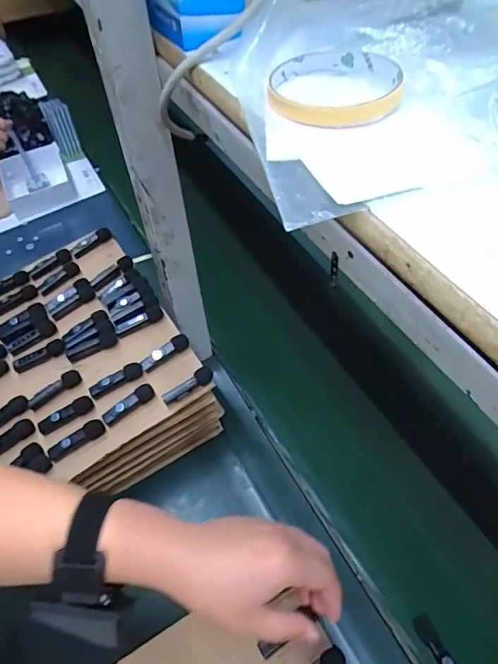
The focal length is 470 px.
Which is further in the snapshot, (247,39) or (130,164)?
(130,164)

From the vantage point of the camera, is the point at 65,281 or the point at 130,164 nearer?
the point at 130,164

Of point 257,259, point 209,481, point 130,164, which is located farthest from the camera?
point 257,259

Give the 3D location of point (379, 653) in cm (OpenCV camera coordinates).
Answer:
(13.6, 33.6, 48.9)

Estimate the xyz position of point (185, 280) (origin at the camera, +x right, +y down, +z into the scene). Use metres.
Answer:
(-0.078, -0.063, 0.582)

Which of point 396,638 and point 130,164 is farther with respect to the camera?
point 396,638

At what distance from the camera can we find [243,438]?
0.657 meters

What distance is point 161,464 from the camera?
616 mm

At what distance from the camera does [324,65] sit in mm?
310

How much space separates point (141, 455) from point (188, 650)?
0.209m

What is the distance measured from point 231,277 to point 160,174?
1.594 feet

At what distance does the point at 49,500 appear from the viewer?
0.322 metres

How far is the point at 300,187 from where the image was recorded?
0.777 feet

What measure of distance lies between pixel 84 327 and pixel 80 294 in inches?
2.62

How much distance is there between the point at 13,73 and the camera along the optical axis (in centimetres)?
129.4

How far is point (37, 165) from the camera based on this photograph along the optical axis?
1.015 meters

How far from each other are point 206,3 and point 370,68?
0.414 feet

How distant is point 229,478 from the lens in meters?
0.615

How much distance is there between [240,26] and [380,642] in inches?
23.06

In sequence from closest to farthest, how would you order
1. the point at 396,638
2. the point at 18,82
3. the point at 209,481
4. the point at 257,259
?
the point at 396,638
the point at 209,481
the point at 257,259
the point at 18,82

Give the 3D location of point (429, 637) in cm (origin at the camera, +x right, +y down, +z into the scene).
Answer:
(18.9, 31.9, 48.9)

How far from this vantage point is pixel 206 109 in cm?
33.8

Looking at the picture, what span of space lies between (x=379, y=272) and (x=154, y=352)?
0.379 m
